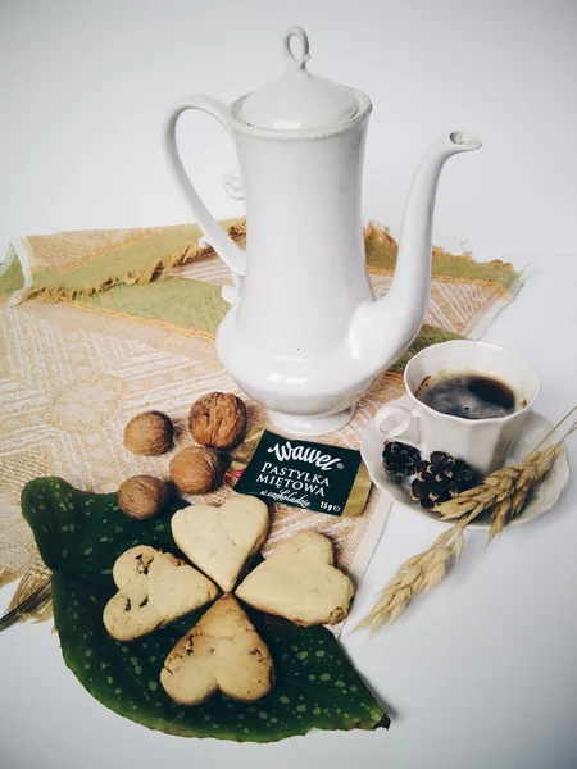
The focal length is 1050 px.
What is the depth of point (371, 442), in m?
0.72
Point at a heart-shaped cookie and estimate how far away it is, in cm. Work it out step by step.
Position in the image: (153, 592)
Edge pixels: (103, 614), (199, 572)
Size in the image = sqrt((199 - 103)^2 + (614 - 572)^2) = 105 px
Actual size ≈ 6.4 cm
Depth = focal length * actual size / size in the image = 1050 * 6.4 / 105 = 64.0 cm
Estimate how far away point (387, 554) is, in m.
0.68
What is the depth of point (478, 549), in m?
0.68
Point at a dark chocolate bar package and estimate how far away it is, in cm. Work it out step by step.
Position in the image: (300, 473)
Edge pixels: (234, 459), (369, 488)
Size in the image = sqrt((369 - 234)^2 + (488 - 459)^2) = 138 px
Actual size ≈ 9.6 cm
Depth = focal length * actual size / size in the image = 1050 * 9.6 / 138 = 73.0 cm
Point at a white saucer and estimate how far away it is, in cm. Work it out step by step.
Position in the image: (514, 456)
Edge pixels: (363, 459), (568, 472)
Size in the image = sqrt((568 - 363)^2 + (472 - 459)^2) = 205 px
Actual size ≈ 13.7 cm
Depth = focal length * actual size / size in the image = 1050 * 13.7 / 205 = 70.2 cm
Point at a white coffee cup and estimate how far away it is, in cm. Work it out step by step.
Position in the image: (458, 428)
Edge pixels: (377, 428), (539, 382)
Size in the image = sqrt((539 - 377)^2 + (428 - 382)^2) = 168 px
Actual size ≈ 10.9 cm
Depth = focal length * actual size / size in the image = 1050 * 10.9 / 168 = 68.1 cm
